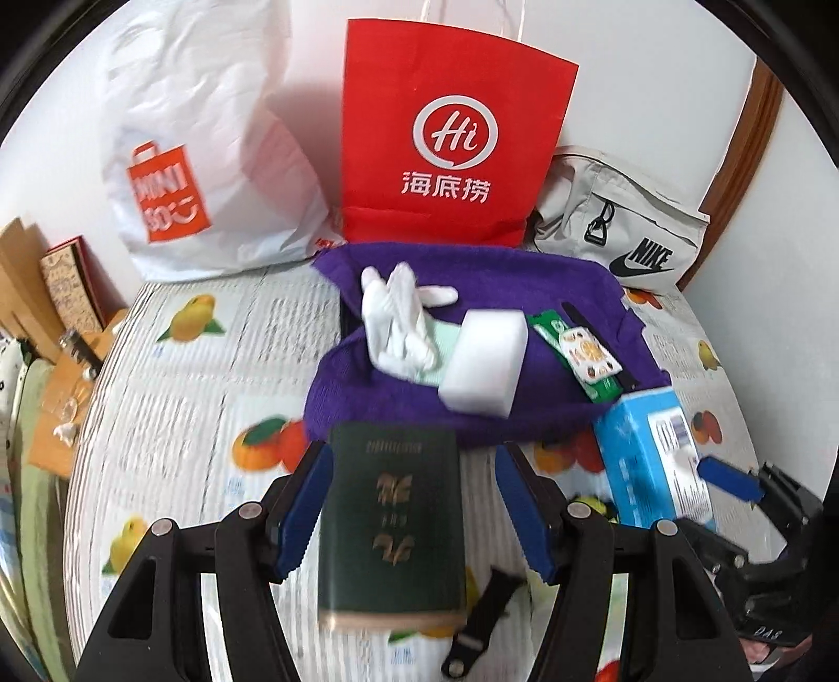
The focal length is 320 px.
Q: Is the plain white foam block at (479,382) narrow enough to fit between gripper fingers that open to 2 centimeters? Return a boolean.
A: false
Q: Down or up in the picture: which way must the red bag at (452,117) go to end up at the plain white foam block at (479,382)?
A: down
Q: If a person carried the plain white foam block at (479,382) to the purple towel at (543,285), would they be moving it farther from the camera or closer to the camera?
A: farther
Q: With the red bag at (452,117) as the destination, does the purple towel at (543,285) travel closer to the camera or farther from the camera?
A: closer
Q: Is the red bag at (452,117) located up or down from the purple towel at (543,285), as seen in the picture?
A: up
